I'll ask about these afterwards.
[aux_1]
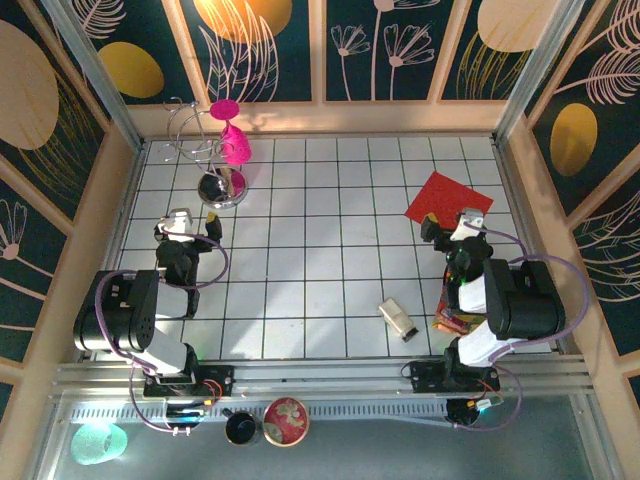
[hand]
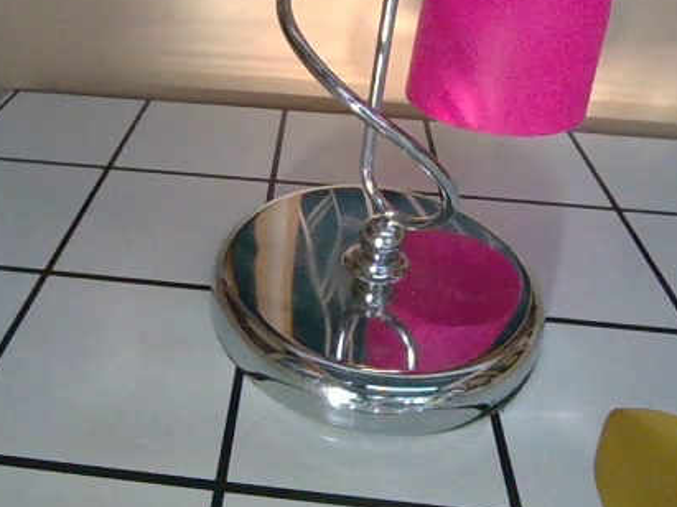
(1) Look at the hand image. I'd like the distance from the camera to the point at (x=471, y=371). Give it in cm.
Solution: 25.8cm
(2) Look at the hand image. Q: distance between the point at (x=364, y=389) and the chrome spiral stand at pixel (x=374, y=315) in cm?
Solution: 4.1cm
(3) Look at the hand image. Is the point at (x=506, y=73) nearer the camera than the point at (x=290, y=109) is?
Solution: yep
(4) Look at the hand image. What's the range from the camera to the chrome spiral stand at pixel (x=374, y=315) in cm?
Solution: 27.6cm
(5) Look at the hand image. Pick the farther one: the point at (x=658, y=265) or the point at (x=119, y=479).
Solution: the point at (x=658, y=265)
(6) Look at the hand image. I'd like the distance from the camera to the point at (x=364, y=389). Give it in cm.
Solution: 24.3cm
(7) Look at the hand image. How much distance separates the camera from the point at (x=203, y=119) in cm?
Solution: 43.9cm
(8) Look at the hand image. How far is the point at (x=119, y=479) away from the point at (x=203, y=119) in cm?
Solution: 27.7cm
